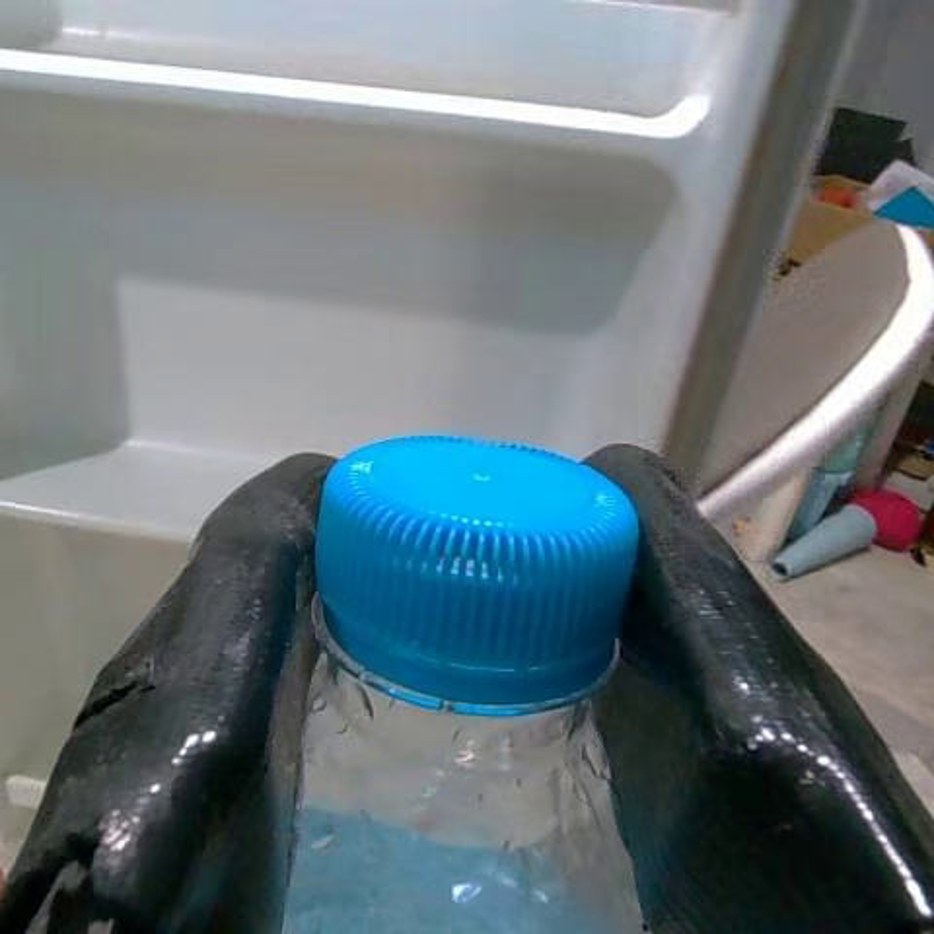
How about the blue cap at [477, 559], does it exceed 0.065 metres across?
nope
How far away does the blue cap at [477, 559] sit from the point where this was shot?
Its depth is about 0.065 metres.
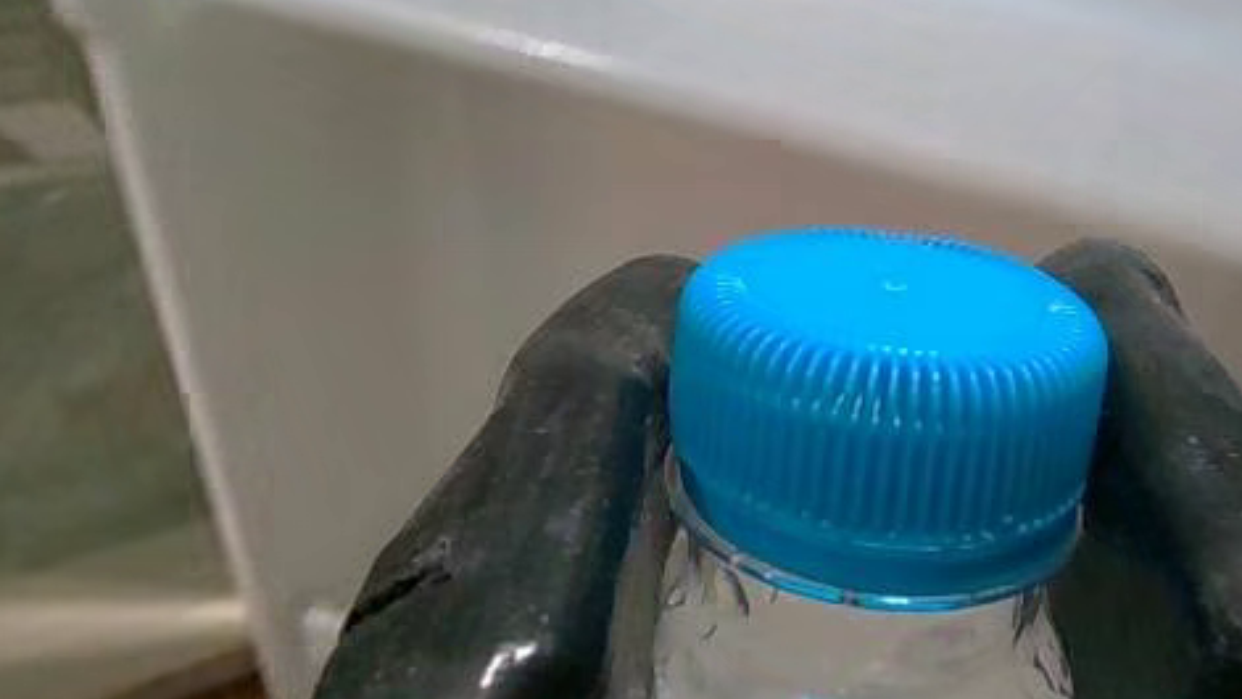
How far away does the blue cap at [889, 396] sit from the point where this was shot?
Its depth is about 0.065 metres.
